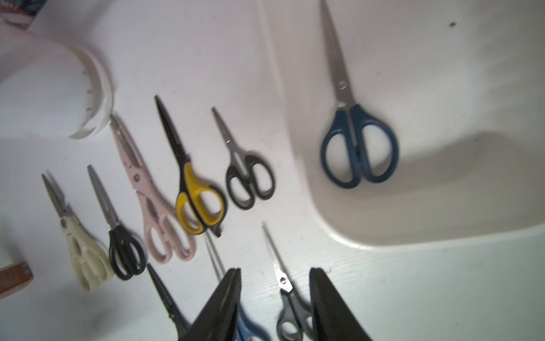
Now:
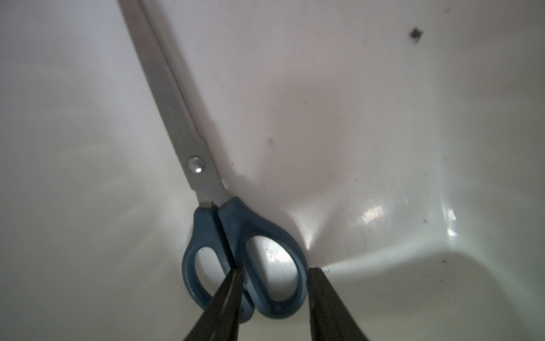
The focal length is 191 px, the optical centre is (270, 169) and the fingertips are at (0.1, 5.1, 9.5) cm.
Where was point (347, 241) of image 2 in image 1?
[419, 131]
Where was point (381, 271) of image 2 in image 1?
[440, 149]
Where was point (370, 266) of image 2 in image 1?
[433, 146]
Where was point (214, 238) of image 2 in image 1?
[344, 127]
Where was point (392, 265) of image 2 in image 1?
[446, 144]
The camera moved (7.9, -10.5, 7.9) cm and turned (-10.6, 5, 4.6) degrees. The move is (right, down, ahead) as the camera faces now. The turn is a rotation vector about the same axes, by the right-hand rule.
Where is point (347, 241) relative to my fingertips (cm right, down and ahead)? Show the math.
In image 1: (419, 131)
Lens distortion: small
Corrected for the turn = (419, 131) rotated by (10.6, -5, -4.6) degrees = (397, 85)
Parallax in y = 85 - 241 = -156 px
Pixels from centre = 85 - 169 = -84 px
Depth = (focal length * move down - pixels from centre * move ahead) / parallax = (191 * (-10.5) - (-84) * 7.9) / (-156) = (-2005.5 - (-663.6)) / (-156) = -1341.9 / (-156) = 8.6 cm
Right of the camera ≈ 3.5 cm
Down from the camera ≈ 3.0 cm
From the fingertips = (right, down, depth) - fingertips = (3.5, 3.0, 8.6) - (0.1, 5.1, 9.5) = (3.4, -2.1, -0.9) cm
If I closed now, would that point be between the fingertips? no
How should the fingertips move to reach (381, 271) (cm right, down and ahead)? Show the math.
In image 1: (440, 149)
Lens distortion: small
Corrected for the turn = (440, 149) rotated by (10.6, -5, -4.6) degrees = (415, 102)
Parallax in y = 102 - 271 = -169 px
Pixels from centre = 102 - 169 = -67 px
Depth = (focal length * move down - pixels from centre * move ahead) / parallax = (191 * (-10.5) - (-67) * 7.9) / (-169) = (-2005.5 - (-529.3)) / (-169) = -1476.2 / (-169) = 8.7 cm
Right of the camera ≈ 5.1 cm
Down from the camera ≈ 4.4 cm
From the fingertips = (right, down, depth) - fingertips = (5.1, 4.4, 8.7) - (0.1, 5.1, 9.5) = (5.0, -0.7, -0.8) cm
If I closed now, would that point be between the fingertips? no
